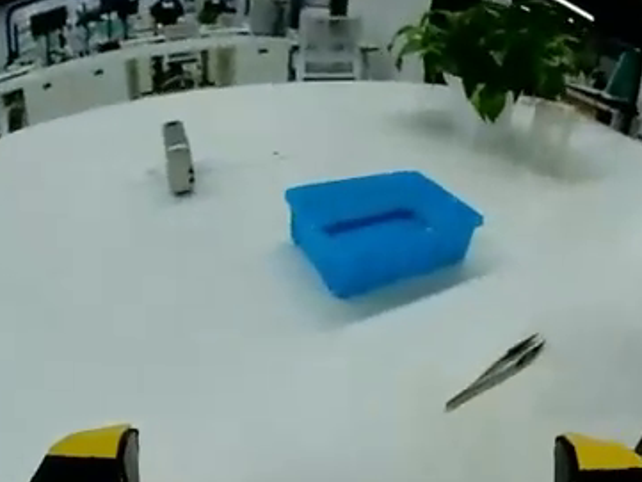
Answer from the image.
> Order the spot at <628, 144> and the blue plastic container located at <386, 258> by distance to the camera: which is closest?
the blue plastic container located at <386, 258>
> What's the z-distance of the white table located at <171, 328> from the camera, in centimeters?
28.3 centimeters
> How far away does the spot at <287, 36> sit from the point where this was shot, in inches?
111.6 inches
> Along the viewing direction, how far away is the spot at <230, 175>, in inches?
20.1 inches
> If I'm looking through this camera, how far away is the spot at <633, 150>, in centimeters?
100.7 centimeters
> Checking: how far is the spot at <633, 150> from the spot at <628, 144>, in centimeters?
5.5 centimeters
